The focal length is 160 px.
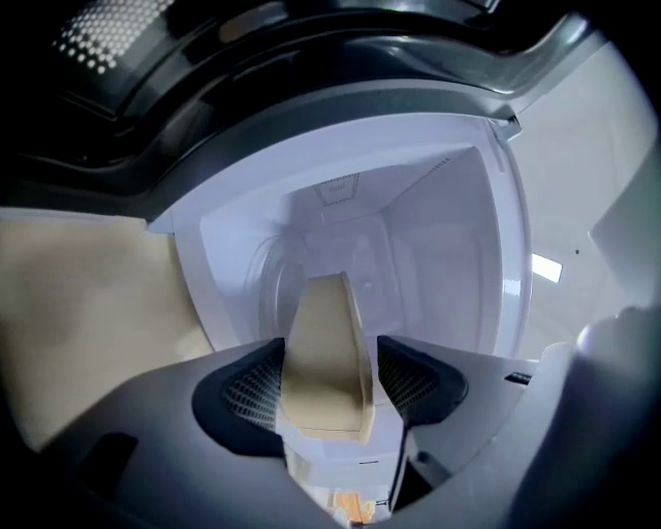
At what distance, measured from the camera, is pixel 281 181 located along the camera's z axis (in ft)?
0.24

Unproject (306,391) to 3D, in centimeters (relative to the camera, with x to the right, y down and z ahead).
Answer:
(-1.3, 6.7, 6.8)

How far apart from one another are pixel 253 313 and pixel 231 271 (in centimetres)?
3.6

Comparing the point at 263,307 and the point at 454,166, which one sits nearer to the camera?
the point at 454,166

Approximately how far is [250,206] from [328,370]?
110mm

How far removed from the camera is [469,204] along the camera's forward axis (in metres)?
0.08

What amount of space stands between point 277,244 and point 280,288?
0.06 metres

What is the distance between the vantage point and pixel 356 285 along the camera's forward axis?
335 millimetres

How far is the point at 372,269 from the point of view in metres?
0.33

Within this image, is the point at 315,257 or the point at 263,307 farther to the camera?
the point at 315,257

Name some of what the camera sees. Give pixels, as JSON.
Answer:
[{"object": "container wall", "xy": [439, 248]}]

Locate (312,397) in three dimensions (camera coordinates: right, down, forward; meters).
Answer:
(-0.010, 0.069, 0.065)

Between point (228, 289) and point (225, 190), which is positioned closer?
point (225, 190)

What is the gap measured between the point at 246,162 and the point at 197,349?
13.0 cm

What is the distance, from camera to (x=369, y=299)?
0.34 m

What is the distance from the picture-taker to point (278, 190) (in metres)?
0.08

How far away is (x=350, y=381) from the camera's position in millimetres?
69

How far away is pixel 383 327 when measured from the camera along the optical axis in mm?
340
